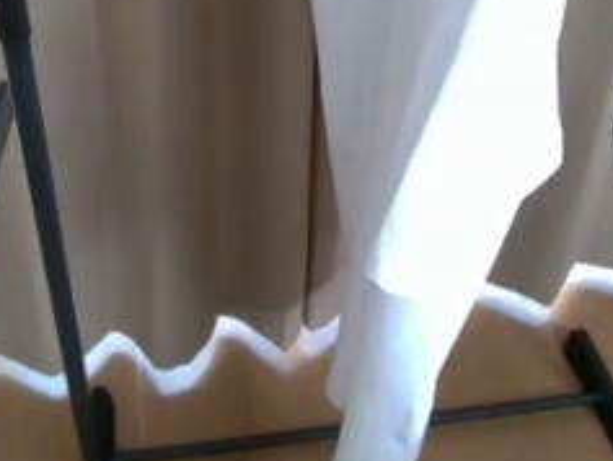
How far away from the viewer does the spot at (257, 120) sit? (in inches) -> 42.1 in
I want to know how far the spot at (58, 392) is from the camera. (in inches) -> 51.5 in
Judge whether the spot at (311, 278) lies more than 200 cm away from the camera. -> no
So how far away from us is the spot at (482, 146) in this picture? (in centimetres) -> 46.9 cm
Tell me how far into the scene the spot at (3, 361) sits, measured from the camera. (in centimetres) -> 131.9 cm
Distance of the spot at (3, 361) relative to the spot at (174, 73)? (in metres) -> 0.602 m
